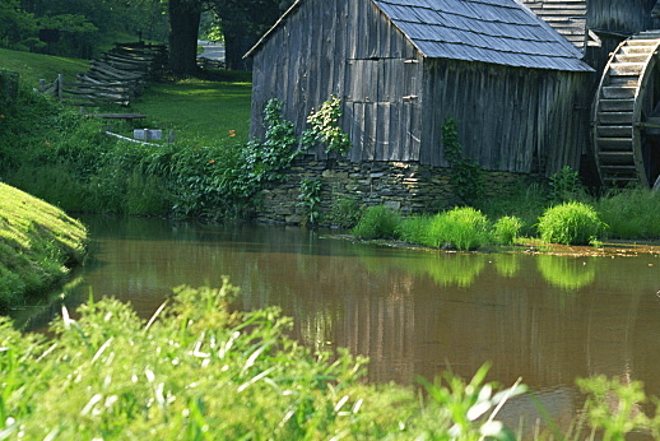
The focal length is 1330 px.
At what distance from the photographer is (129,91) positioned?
38.0m

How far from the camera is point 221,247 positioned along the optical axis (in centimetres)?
1947

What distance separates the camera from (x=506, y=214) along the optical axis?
937 inches

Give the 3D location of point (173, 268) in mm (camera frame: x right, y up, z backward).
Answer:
(-1863, -567, -16086)

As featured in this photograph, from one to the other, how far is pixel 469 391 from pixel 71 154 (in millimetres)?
24371

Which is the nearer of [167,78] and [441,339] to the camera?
[441,339]

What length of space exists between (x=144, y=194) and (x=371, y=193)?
4974 mm

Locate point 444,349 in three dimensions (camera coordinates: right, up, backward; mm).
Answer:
(909, -1027, -10640)

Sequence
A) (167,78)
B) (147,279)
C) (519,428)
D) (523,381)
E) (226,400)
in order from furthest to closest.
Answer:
(167,78)
(147,279)
(523,381)
(519,428)
(226,400)

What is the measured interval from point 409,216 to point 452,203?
1111mm

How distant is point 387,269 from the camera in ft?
56.0

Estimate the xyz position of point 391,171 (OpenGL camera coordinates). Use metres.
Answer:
(1.12, 0.89, -24.07)

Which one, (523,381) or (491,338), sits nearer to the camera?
(523,381)

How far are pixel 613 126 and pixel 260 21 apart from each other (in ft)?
63.7

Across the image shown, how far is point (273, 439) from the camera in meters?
5.29

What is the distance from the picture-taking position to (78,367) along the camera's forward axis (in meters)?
5.94

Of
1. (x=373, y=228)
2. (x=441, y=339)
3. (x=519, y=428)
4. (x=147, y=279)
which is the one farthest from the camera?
(x=373, y=228)

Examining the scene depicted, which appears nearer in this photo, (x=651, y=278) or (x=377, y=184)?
(x=651, y=278)

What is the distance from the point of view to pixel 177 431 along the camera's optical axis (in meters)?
4.98

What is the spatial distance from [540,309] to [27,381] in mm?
8200

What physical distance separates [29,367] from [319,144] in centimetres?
1929

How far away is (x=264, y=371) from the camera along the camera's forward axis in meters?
5.92

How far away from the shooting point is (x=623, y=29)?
1082 inches
